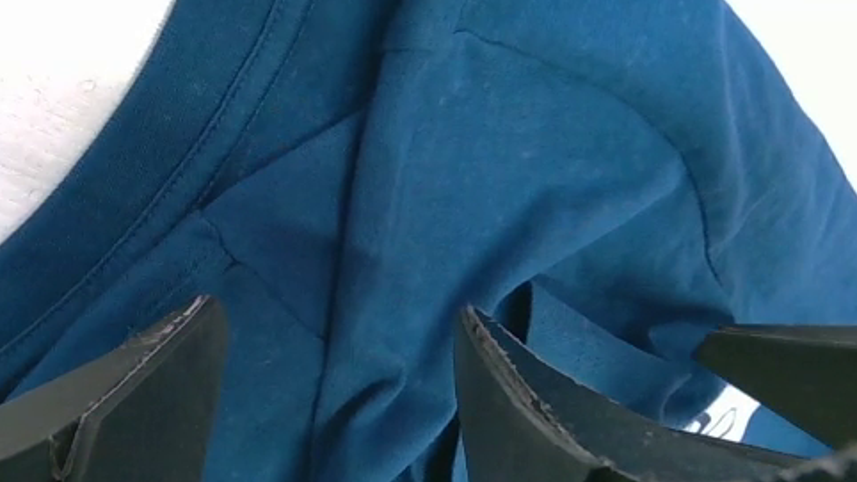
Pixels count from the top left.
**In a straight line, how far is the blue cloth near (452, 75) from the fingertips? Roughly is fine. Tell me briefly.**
6cm, roughly.

